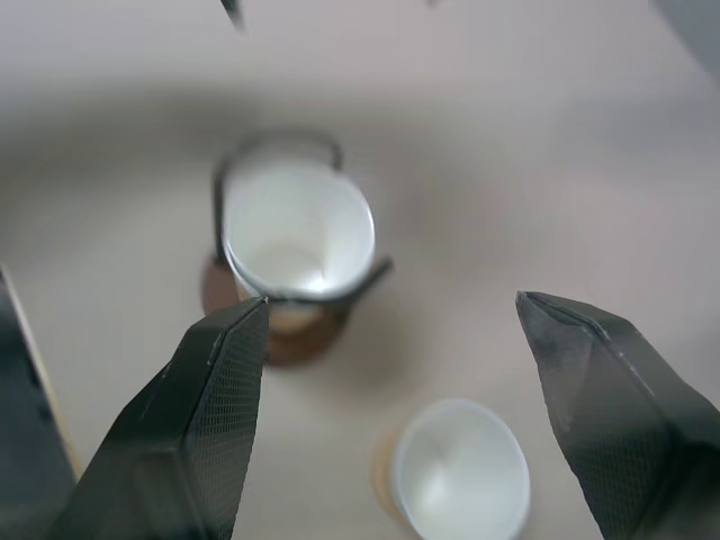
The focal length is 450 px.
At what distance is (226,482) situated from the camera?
0.232ft

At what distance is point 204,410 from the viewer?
6.3 cm

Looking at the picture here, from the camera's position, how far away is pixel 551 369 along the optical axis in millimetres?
86

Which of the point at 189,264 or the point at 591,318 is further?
the point at 189,264

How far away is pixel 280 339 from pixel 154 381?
242mm

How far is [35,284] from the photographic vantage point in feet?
0.938

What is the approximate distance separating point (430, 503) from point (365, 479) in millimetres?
44

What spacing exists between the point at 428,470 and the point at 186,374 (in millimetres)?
266

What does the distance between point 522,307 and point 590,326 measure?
0.026 m

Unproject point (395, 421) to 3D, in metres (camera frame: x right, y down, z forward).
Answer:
(0.028, 0.103, 0.303)

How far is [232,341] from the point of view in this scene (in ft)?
0.247

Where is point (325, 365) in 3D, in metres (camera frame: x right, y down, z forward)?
(-0.019, 0.065, 0.306)

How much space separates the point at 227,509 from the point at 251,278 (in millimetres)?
179

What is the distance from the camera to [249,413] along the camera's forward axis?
85 millimetres

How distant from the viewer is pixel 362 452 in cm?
29.0

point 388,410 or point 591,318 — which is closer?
point 591,318

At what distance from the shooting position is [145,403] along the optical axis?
62 mm

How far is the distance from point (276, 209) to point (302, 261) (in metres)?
0.033

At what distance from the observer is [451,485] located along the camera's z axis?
29.0cm

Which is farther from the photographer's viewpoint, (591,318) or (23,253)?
(23,253)

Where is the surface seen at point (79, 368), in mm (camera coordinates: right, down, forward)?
(-172, 62, 276)
